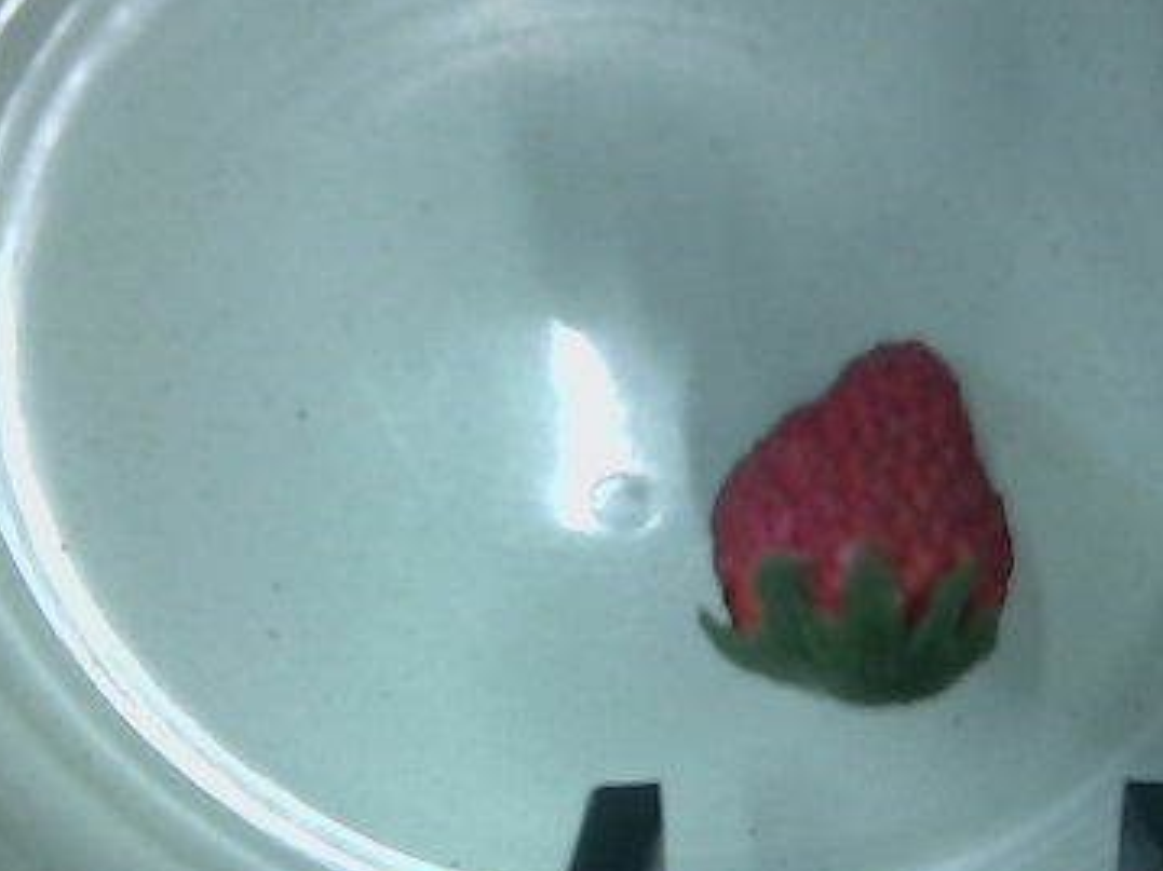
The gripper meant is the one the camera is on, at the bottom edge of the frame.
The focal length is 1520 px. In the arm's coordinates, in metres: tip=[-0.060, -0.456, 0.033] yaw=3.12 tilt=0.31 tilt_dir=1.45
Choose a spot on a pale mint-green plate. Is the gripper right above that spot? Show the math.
Pale mint-green plate: pixel (312, 166)
Spot straight below the gripper: (892, 700)
Offset right in the image ~ -0.057 m
Offset up in the image ~ 0.069 m
Image right, in the arm's axes = (cos(yaw), sin(yaw)) = (cos(3.12), sin(3.12)) = (-1.000, 0.022)
Image up, in the arm's axes = (-sin(yaw), cos(yaw)) = (-0.022, -1.000)
Move = offset right * image right + offset up * image up = -0.057 * (-1.000, 0.022) + 0.069 * (-0.022, -1.000) = (0.055, -0.070) m
Target = tip + move = (-0.060, -0.456) + (0.055, -0.070) = (-0.005, -0.526) m
Distance to move = sqrt(0.055**2 + (-0.070)**2) = 0.089 m
Lined up (within 0.02 m)? 0.089 >= 0.02, so no
